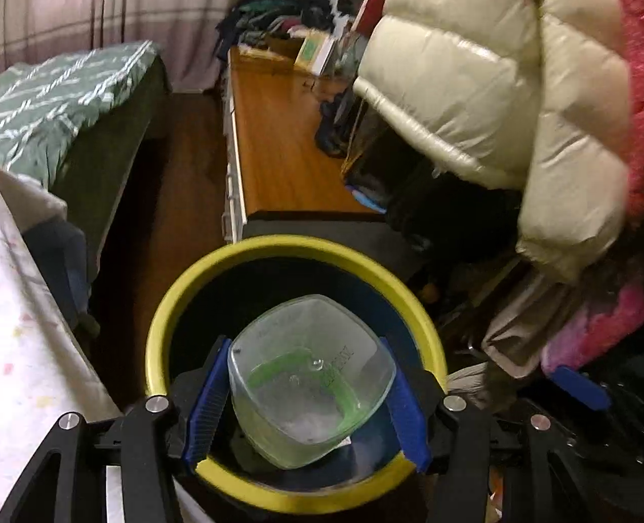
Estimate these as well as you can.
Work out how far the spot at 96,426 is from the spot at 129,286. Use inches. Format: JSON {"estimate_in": 44.2}
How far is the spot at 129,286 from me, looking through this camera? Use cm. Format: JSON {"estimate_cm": 98.2}
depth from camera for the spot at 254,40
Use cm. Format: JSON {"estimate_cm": 143.1}
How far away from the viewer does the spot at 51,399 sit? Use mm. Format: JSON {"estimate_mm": 104}
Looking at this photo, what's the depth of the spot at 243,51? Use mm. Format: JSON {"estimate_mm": 1347}
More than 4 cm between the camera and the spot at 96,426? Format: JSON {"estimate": true}
